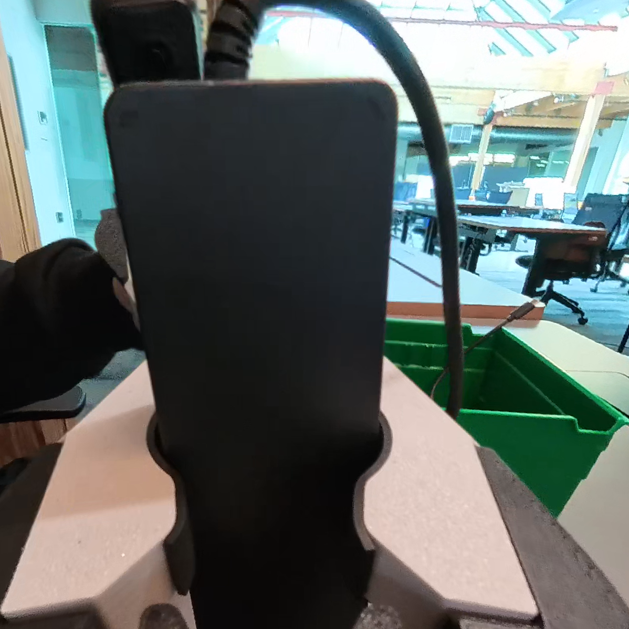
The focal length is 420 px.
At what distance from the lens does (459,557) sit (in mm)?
65

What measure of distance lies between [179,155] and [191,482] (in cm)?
6.2

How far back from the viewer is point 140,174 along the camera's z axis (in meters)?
0.069

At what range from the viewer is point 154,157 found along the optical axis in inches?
2.70

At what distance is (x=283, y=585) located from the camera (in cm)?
9.2

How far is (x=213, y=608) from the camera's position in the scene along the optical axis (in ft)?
0.301

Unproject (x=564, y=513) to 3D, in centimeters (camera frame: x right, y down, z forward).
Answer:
(20.0, 16.6, 34.6)

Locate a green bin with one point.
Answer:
(519, 405)

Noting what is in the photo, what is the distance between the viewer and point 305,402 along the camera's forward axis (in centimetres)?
8.4

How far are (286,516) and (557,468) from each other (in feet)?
0.937

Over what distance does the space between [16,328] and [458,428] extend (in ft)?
1.192

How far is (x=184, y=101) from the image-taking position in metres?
0.068

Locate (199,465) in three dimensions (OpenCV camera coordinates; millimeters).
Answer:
(-25, 33, 83)

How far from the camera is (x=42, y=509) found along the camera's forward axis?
6.5cm

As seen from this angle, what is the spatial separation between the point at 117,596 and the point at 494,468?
72 millimetres
